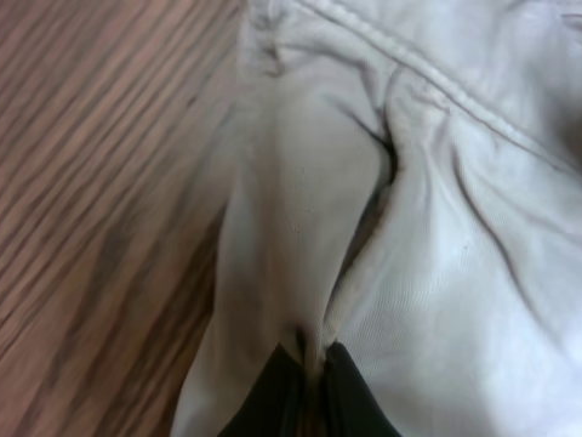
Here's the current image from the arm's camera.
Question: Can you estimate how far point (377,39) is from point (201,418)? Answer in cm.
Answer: 12.7 centimetres

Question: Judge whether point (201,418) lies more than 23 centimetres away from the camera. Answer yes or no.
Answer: no

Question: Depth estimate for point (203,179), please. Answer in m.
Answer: 0.122 metres

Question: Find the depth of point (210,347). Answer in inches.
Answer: 4.8 inches

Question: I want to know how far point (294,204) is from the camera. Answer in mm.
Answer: 118 millimetres

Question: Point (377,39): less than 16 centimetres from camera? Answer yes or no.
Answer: yes

